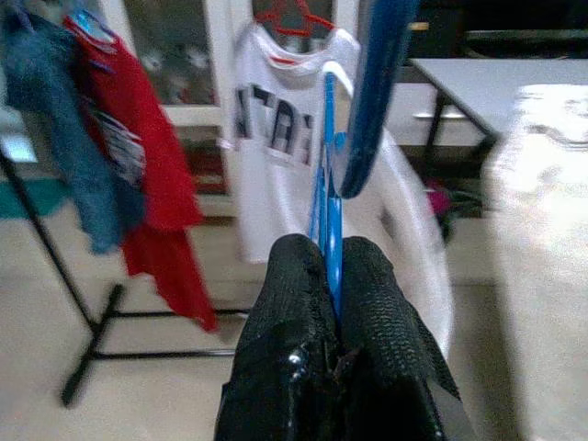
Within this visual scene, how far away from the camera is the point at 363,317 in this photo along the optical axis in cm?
6.5

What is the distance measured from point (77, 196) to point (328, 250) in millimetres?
598

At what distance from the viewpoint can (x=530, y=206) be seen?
1.074 feet

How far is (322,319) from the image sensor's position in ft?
0.209

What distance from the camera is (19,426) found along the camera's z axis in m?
0.849

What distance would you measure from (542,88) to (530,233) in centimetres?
18.7

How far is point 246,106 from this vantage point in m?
0.733

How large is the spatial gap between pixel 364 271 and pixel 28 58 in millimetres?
624

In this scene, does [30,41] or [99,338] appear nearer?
[30,41]

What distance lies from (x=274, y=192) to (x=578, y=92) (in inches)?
21.31

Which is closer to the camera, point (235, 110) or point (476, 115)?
point (476, 115)

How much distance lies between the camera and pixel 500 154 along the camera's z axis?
1.224 feet

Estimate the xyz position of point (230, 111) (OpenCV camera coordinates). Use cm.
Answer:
(-13.0, -22.2, 76.4)

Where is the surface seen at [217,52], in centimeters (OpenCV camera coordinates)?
(-22.2, -48.7, 108.0)

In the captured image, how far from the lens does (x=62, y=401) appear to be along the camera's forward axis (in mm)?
882

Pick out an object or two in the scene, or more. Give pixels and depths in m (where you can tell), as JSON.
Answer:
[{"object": "blue hanger", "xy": [328, 197]}, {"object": "lettered white T-shirt", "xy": [277, 147], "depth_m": 0.742}]

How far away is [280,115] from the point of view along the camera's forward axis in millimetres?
694

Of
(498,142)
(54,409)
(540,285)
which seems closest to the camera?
(540,285)
